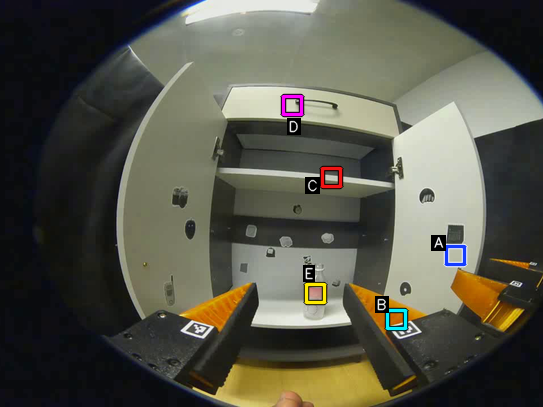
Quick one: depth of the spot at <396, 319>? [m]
Its depth is about 0.066 m.
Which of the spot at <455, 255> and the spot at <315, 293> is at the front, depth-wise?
The nearer one is the spot at <455, 255>.
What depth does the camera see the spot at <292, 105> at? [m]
Close to 0.404 m.
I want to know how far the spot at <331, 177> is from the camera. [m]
It's about 0.414 m away.
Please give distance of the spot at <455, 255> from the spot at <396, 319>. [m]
Straight line: 0.237 m.
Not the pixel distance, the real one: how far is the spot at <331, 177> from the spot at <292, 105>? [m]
roughly 0.236 m
